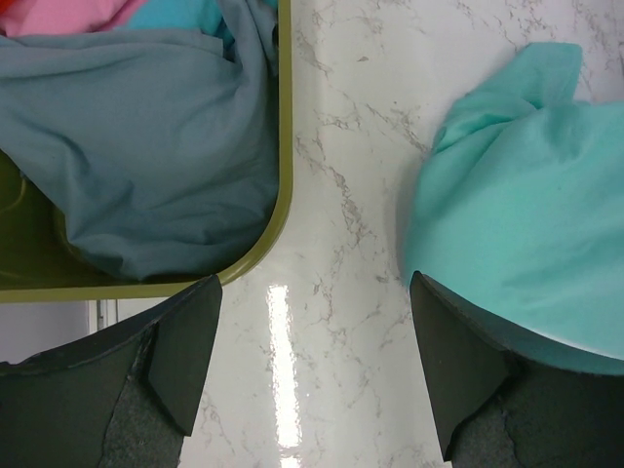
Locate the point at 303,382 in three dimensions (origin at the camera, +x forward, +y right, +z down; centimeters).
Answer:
(40.4, -1.5, 15.6)

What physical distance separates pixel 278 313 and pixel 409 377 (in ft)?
0.510

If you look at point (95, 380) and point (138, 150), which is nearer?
point (95, 380)

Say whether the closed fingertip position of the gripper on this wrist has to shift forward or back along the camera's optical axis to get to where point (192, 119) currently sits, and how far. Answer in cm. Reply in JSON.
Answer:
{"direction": "forward", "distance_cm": 13.3}

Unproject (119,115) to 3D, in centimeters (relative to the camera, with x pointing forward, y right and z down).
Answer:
(28.3, -14.8, -8.9)

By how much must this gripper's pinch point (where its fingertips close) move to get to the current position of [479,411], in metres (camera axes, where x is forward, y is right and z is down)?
(-0.062, 0.039, 0.022)

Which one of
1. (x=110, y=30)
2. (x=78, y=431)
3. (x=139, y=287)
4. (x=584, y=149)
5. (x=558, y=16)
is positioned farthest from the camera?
(x=558, y=16)

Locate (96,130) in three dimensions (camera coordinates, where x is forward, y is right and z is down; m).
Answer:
(0.289, -0.169, -0.080)

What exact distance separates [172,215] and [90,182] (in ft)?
0.234

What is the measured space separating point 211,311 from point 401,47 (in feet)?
1.334

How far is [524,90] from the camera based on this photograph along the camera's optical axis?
15.88 inches

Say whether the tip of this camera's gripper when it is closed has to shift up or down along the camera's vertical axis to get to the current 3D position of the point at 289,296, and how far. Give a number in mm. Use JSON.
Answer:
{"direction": "down", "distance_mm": 48}

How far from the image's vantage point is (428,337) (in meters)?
0.127

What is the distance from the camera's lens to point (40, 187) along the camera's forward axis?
1.128 feet

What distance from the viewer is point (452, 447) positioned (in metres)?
0.104

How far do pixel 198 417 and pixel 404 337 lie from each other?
23.4 centimetres

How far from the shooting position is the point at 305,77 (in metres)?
0.432

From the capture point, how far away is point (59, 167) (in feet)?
1.048

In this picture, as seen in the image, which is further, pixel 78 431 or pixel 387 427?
pixel 387 427

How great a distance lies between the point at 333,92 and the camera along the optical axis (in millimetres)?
430

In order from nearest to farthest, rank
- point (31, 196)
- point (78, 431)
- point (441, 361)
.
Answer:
point (78, 431) → point (441, 361) → point (31, 196)

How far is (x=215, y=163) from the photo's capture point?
0.295 metres

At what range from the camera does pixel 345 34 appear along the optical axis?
0.436m

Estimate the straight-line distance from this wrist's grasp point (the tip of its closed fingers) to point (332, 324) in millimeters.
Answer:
271

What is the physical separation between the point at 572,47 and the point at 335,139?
28.1 cm

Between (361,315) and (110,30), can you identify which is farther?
(361,315)

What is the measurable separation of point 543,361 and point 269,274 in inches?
14.13
